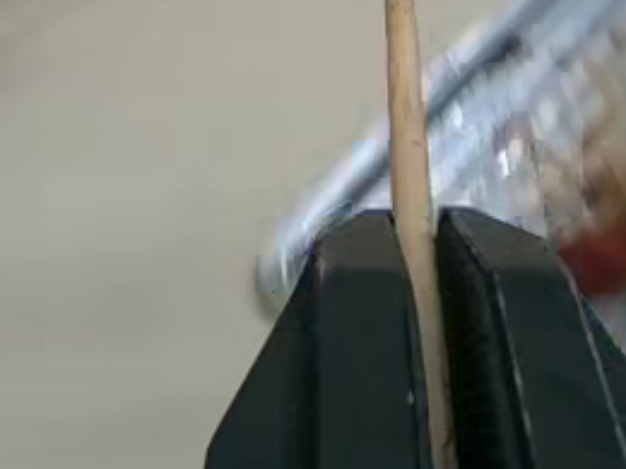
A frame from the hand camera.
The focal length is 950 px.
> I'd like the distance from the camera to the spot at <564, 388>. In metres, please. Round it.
The z-distance from the camera to the spot at <564, 388> is 0.07 m.
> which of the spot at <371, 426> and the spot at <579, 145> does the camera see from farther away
Between the spot at <579, 145> and the spot at <371, 426>, the one that lies farther from the camera is the spot at <579, 145>.
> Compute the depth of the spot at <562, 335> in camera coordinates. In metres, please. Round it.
Measured from the camera, the spot at <562, 335> is 0.07 m away.
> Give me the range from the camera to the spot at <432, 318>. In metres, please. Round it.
By my estimate, the spot at <432, 318> is 0.08 m from the camera.
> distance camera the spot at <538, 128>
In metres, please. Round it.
The spot at <538, 128> is at a depth of 0.30 m.
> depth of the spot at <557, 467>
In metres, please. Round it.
The photo places the spot at <557, 467> at a depth of 0.06 m.
